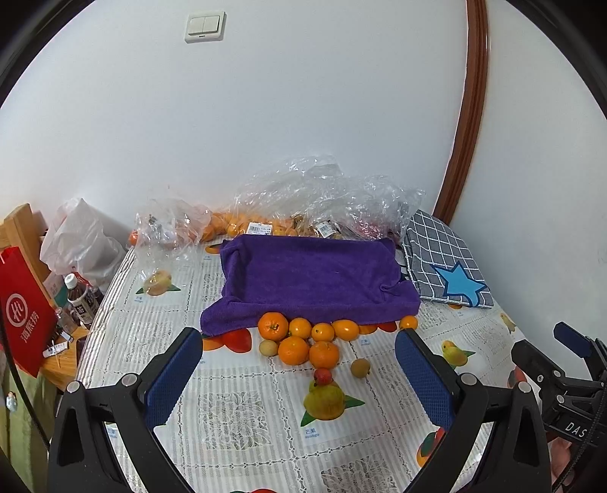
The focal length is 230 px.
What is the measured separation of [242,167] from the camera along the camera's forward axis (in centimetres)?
53.8

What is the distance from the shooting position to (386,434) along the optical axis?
21.4 cm

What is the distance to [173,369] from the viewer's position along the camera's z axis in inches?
2.93

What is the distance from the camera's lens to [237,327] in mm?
328

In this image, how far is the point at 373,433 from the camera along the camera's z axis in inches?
8.49

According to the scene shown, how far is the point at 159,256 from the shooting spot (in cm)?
39.4

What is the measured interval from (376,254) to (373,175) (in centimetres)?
26.6

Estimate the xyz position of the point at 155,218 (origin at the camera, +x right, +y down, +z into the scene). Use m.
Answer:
(-0.303, -0.093, 0.415)

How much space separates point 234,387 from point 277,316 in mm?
115

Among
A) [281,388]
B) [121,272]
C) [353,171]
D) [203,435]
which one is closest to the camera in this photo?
[203,435]

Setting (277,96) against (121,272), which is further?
(277,96)

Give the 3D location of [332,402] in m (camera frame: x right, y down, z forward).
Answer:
(0.041, 0.171, 0.248)

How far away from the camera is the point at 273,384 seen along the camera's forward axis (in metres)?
0.265

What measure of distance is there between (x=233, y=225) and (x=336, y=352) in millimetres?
380

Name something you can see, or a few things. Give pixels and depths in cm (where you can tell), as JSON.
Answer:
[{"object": "small red fruit", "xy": [323, 376], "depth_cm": 26.2}, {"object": "red bag", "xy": [22, 317]}, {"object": "purple towel-lined tray", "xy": [315, 278], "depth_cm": 44.2}, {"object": "bottle", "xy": [77, 299]}]

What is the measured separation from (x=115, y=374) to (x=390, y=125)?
2.669 feet

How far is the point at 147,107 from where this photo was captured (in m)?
0.379

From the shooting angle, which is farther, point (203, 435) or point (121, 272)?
point (121, 272)
